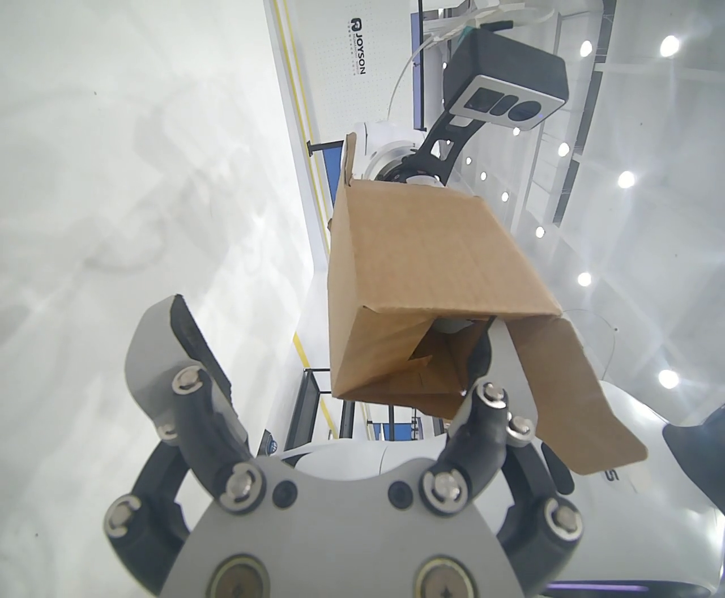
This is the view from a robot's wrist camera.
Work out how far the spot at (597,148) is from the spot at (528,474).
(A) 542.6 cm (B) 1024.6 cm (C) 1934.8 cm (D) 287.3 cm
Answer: A
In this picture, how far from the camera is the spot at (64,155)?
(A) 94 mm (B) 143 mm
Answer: B
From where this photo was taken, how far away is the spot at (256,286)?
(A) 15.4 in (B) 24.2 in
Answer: A
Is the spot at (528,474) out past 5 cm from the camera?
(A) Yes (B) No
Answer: A
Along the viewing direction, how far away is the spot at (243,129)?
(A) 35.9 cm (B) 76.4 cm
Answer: A
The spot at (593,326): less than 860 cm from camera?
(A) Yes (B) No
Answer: A
